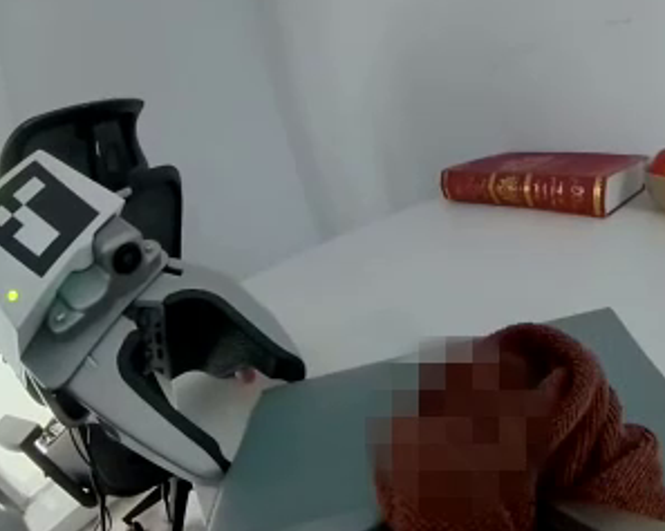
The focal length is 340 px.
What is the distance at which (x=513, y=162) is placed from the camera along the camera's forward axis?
1.604 ft

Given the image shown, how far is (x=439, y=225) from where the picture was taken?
0.440m

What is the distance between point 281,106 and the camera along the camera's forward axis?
1.458m

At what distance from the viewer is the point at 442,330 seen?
219mm

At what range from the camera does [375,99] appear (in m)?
0.909

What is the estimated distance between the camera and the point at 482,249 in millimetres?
326

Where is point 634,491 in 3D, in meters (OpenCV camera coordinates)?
(0.080, 0.064, 0.055)

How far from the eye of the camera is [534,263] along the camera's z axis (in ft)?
0.861

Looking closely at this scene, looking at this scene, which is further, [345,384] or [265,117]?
[265,117]

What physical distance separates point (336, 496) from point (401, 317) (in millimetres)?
152

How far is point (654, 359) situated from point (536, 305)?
0.093 meters

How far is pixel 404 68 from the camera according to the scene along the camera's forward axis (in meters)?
0.770

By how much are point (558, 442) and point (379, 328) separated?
183 millimetres

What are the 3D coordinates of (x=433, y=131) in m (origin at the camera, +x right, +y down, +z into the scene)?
(0.211, -0.316, 0.759)

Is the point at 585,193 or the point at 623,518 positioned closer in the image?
the point at 623,518

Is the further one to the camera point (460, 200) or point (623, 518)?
point (460, 200)

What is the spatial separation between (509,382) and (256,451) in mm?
138

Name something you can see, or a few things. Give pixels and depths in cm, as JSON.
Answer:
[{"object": "cloth", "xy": [538, 420], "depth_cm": 7.7}, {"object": "notebook", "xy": [325, 429], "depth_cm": 16.5}]
